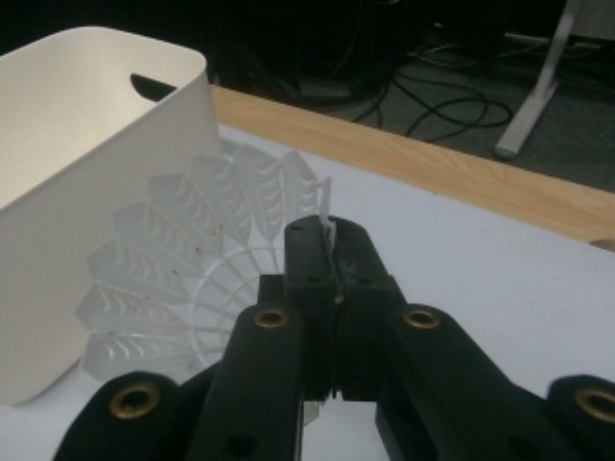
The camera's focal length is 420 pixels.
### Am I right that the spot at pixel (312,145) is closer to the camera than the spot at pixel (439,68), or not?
yes

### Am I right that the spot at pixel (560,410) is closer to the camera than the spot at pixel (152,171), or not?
yes

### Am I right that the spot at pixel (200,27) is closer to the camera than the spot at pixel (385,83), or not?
yes

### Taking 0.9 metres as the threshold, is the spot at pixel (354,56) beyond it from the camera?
yes

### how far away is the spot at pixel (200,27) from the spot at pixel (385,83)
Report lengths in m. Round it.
0.8 metres

